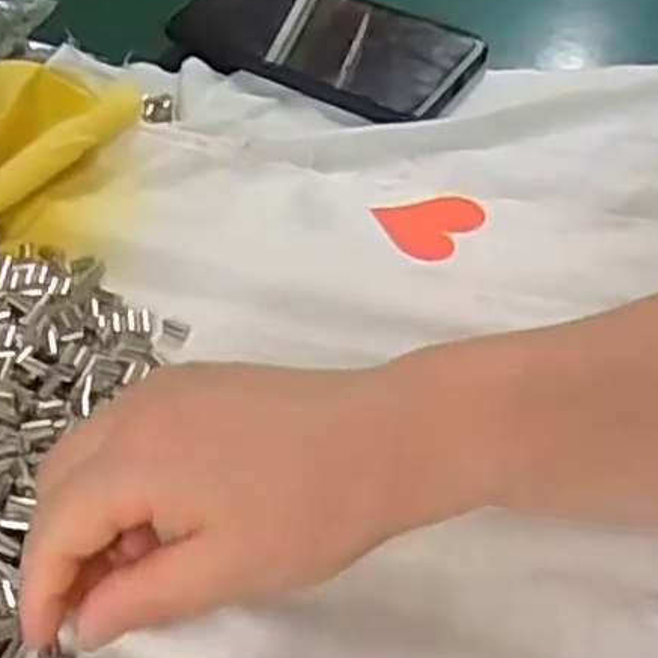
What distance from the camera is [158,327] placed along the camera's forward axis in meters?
0.403

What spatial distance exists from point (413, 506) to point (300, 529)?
3.2 cm

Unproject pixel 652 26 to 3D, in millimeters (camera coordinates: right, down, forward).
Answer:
(173, -165, 553)

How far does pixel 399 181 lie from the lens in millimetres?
460

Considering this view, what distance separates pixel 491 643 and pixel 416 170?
22.0cm

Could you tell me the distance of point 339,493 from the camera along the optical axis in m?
0.278

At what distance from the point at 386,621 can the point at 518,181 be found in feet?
0.700

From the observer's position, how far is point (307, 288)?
418 mm

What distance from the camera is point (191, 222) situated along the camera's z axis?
44.3 centimetres

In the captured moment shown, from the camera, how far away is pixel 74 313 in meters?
0.408

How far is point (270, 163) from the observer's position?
467 mm

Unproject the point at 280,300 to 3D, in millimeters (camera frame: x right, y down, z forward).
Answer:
(-20, -13, 413)

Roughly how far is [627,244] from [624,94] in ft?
0.322

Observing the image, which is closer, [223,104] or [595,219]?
[595,219]

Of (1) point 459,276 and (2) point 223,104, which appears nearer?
(1) point 459,276

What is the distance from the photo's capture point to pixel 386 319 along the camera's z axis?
1.333ft

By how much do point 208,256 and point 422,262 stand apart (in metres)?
0.090

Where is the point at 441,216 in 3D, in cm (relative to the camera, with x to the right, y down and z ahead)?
(4.8, -5.0, 44.5)

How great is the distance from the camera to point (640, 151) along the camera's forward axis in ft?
1.524

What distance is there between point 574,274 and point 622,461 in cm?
13.4
